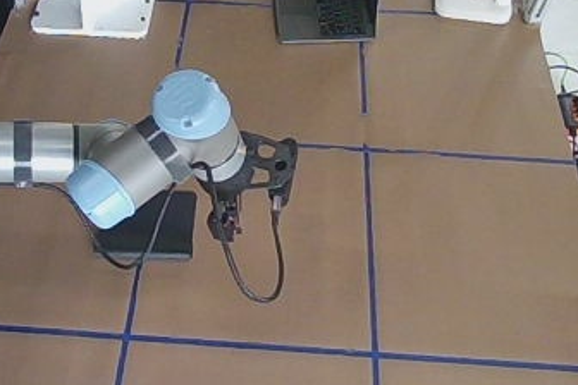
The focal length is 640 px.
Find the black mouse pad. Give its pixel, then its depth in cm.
(174, 234), 112.7 cm
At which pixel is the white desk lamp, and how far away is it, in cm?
(455, 0), 145.4 cm
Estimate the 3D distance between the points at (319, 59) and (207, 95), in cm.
77.0
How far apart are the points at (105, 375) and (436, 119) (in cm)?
79.2
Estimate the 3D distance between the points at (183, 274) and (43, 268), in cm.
24.1
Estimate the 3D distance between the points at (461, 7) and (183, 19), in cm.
63.6
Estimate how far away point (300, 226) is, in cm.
114.1
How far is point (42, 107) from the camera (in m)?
1.303
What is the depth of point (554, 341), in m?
1.023
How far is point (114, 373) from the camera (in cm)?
99.1
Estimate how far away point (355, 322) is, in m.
1.040
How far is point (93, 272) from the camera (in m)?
1.089
